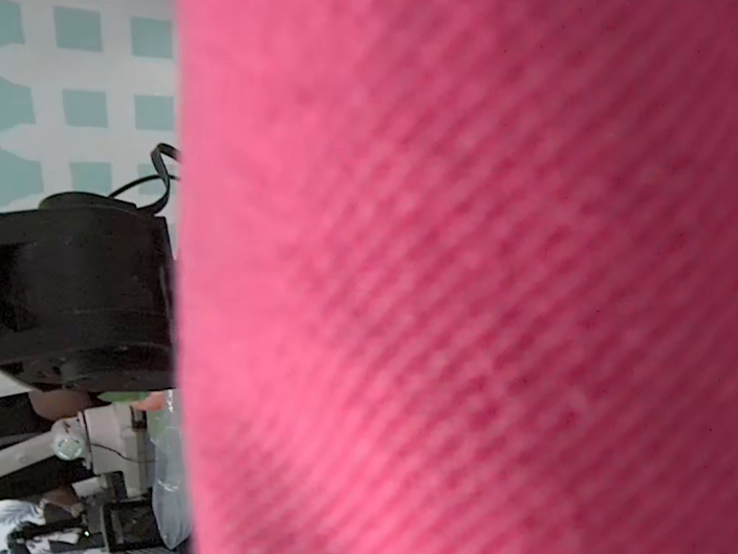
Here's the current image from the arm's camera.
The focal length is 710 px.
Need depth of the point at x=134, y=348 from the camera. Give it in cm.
Roughly 37.3 cm from the viewpoint.
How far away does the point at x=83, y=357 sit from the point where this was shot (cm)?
That's 36.7 cm.
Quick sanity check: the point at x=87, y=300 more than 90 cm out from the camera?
No
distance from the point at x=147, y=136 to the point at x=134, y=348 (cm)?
The distance is about 35.5 cm.
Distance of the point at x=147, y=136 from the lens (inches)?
That's 27.3 in.
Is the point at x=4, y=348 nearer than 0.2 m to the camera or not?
No
